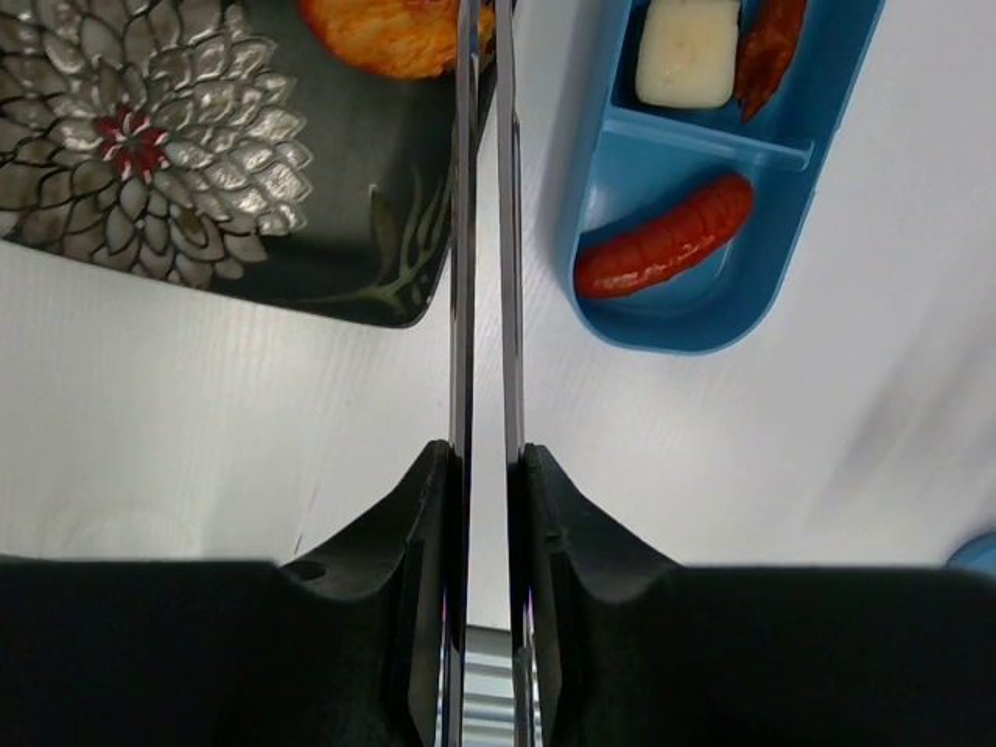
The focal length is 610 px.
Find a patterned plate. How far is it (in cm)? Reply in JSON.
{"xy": [189, 143], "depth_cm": 25.1}
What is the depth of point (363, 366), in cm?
31.4
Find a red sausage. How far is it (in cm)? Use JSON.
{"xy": [641, 257], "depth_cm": 27.6}
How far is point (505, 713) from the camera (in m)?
0.45
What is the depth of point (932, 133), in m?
0.30
